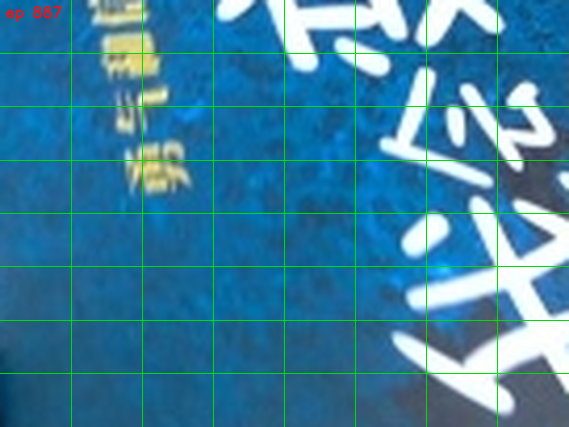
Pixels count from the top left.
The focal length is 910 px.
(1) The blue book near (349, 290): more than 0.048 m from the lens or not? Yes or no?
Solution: yes
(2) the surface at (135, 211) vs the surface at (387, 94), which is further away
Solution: The surface at (387, 94), it's more distant.
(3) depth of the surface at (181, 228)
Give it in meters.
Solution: 0.101 m.
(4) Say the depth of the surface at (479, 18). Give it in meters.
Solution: Maybe 0.137 m.
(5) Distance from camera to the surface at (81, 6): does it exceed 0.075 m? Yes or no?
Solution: yes
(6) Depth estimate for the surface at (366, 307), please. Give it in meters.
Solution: Close to 0.098 m.
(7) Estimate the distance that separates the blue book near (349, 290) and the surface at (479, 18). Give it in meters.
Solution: About 0.057 m, straight-line.
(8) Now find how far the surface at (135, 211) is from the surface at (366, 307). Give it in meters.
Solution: 0.028 m or so.
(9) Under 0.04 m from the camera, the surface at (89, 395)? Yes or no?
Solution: no
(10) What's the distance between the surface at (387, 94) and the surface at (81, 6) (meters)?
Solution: Straight line: 0.043 m.
